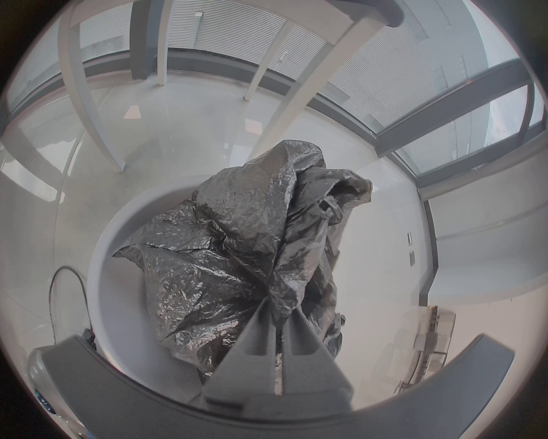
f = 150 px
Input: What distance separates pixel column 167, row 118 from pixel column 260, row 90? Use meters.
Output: 0.423
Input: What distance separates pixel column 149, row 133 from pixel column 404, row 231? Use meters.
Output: 1.534
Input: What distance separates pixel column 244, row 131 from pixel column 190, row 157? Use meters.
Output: 0.199
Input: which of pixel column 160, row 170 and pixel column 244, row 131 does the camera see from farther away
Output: pixel column 244, row 131
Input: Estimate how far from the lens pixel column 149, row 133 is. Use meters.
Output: 0.296
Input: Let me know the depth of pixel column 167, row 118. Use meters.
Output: 0.324
